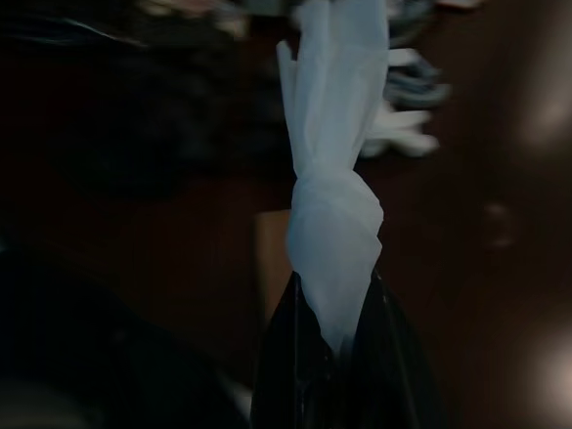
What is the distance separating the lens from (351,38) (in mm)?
114

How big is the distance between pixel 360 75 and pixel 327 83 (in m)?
0.010

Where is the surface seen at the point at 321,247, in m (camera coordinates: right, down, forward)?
(0.007, 0.006, 0.077)

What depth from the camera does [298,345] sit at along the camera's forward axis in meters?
0.069

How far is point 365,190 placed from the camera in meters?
0.091

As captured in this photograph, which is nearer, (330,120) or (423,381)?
(423,381)

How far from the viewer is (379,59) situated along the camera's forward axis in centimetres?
11.2

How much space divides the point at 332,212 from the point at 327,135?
29 millimetres

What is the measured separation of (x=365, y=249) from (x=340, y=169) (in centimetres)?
2.3

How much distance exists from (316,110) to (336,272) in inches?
1.88

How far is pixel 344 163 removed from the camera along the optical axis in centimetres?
9.5

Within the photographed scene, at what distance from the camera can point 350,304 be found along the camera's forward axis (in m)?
0.075

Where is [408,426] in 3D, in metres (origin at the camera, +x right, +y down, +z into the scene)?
(0.019, 0.032, 0.061)

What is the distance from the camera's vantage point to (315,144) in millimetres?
98

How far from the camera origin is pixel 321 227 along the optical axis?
0.078m

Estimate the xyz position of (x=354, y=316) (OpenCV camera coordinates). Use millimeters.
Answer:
(13, 19, 75)

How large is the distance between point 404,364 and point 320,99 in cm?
6.9

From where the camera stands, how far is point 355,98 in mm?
107

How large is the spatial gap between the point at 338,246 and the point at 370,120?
0.046m
